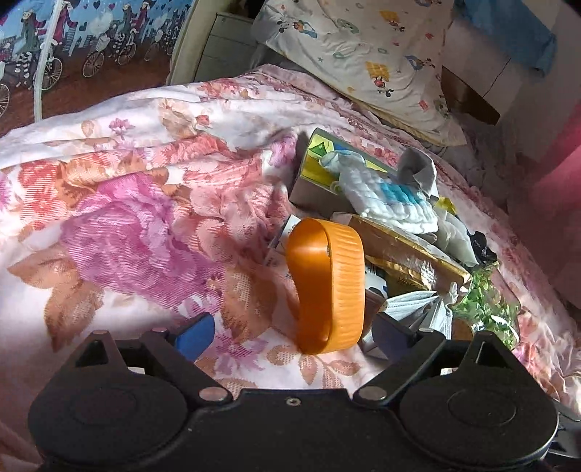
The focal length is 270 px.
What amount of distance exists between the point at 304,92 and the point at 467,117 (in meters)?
1.154

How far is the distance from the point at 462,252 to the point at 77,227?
419mm

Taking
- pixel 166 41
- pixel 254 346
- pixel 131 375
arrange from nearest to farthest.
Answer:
pixel 131 375 < pixel 254 346 < pixel 166 41

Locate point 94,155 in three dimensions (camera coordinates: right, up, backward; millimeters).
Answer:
(-170, 80, -173)

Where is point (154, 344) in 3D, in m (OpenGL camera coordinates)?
(-0.049, -0.033, -0.082)

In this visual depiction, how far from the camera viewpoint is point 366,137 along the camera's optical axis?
2.511 ft

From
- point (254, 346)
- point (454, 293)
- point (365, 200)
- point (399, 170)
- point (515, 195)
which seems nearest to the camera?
point (254, 346)

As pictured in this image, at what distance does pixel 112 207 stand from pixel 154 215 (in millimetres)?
39

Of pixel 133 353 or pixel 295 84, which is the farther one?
pixel 295 84

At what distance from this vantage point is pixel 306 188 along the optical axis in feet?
1.067

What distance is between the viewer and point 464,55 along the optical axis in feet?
4.155

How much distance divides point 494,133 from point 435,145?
76.0 cm

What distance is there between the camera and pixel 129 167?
0.690 feet

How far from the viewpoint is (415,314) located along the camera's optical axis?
19.8 centimetres

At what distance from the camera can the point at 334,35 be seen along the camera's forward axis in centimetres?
93.8

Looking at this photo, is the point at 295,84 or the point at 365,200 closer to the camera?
the point at 365,200

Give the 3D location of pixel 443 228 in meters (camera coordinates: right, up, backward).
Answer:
(0.199, 0.029, -0.326)

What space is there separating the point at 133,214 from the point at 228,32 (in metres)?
1.521

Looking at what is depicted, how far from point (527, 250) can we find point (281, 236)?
1.119 m

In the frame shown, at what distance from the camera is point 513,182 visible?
102.7 cm

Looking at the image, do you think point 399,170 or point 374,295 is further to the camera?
point 399,170

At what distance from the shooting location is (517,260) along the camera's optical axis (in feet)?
2.238

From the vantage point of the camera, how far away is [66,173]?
0.151 meters
